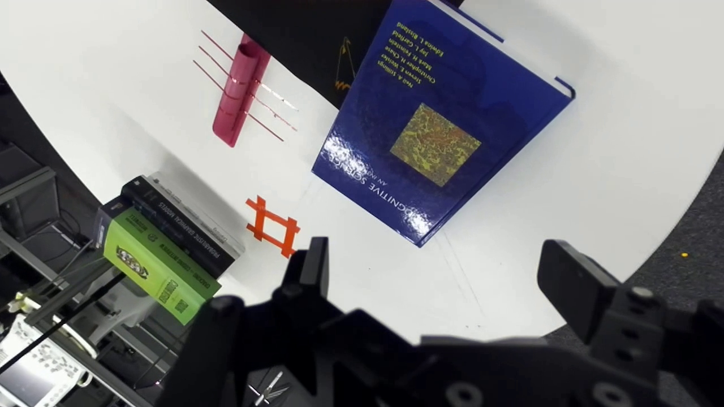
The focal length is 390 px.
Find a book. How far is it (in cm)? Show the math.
Pixel: (448, 106)
Edges: (358, 72), (499, 170)
Apparent span = √((499 − 358)² + (170 − 72)²) = 172 px
Real span ≈ 18.1 cm
Distance from the camera = focal length × real span / apparent span = 390 × 18.1 / 172 = 41.0 cm
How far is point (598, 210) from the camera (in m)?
0.419
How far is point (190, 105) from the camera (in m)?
0.616
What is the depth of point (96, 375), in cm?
149.7
